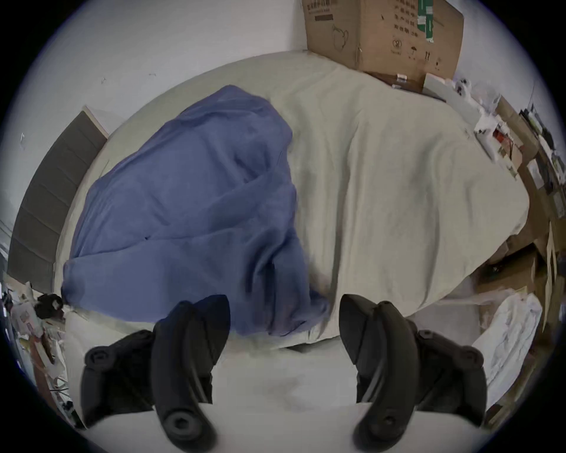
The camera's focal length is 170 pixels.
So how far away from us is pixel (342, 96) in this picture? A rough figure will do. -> around 26 cm
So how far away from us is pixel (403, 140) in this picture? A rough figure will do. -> around 19 cm
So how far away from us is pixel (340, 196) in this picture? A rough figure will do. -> around 16 cm
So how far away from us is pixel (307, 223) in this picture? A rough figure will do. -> around 16 cm
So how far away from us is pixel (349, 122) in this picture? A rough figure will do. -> around 21 cm
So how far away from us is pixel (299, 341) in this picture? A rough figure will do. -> around 12 cm
